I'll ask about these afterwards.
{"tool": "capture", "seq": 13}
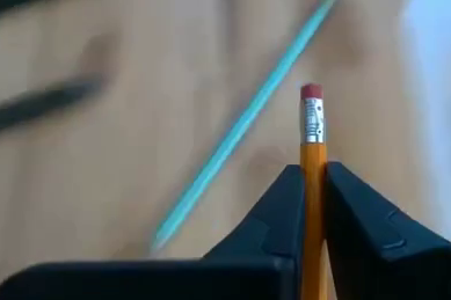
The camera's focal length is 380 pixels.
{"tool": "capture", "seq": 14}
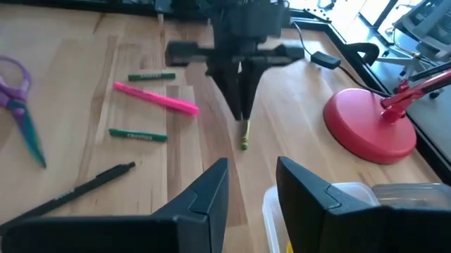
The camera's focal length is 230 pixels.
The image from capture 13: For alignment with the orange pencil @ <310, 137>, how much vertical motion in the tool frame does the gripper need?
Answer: up: 13 mm
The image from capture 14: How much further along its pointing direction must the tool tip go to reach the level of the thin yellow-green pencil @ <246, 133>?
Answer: 214 mm
